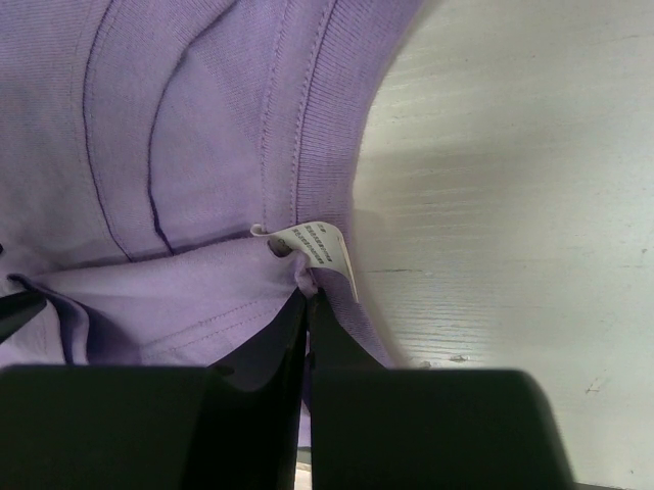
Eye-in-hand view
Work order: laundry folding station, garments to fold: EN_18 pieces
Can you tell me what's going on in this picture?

A dark gripper is pinching a piece of purple fabric, which looks like a garment with a small white label, on a pale, scuffed surface.

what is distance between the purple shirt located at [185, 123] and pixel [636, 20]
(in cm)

My estimate is 10.7 cm.

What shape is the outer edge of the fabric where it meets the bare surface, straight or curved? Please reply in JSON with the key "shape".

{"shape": "curved"}

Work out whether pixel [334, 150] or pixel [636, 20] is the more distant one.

Pixel [334, 150], I'd say.

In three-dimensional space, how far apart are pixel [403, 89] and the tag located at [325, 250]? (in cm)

Looks like 5.4 cm.

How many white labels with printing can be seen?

There is one white label with printing.

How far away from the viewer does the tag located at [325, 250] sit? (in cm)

Its depth is about 12.8 cm.

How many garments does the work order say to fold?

The work order says to fold EN_18 pieces.

